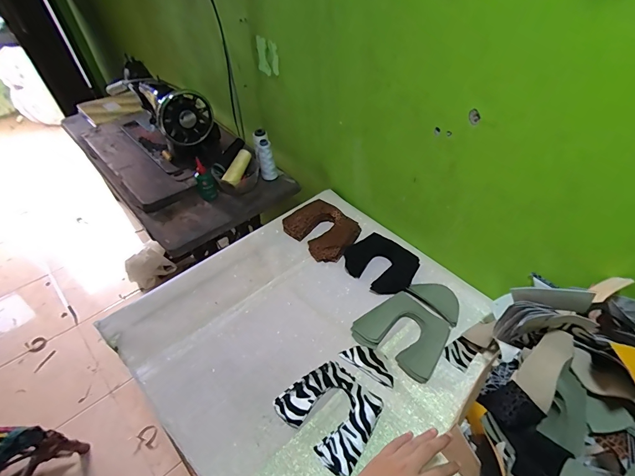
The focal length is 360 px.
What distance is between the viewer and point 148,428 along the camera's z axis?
1230mm

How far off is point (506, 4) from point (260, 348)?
2.136ft

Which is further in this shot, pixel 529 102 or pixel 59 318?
pixel 59 318

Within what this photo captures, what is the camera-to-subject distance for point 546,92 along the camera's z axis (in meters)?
0.457

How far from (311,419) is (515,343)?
34.7 cm

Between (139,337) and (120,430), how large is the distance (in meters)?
0.790

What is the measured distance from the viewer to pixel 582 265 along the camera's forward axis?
0.521m

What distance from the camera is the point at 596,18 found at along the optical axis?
38.5 cm

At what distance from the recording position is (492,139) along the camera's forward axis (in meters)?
0.548

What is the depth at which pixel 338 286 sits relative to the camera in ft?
2.455

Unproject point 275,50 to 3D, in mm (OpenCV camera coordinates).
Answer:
(-94, -443, 881)

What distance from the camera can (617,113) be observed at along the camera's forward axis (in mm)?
412

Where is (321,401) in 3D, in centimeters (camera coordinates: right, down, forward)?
(0.8, 27.5, 58.1)

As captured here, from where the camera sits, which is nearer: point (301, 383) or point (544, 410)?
point (544, 410)

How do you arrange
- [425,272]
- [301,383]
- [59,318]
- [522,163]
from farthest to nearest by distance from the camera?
[59,318]
[425,272]
[301,383]
[522,163]

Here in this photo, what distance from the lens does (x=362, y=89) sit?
0.719 meters

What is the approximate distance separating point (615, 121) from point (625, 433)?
392mm

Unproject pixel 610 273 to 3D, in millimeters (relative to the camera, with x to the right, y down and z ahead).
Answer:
(442, 53, 498)

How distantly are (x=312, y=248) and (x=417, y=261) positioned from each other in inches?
9.41

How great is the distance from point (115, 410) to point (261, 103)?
1180 mm

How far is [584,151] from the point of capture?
45.7cm

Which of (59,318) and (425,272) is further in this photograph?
(59,318)

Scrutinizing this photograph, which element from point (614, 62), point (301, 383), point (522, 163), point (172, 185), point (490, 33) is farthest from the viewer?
point (172, 185)
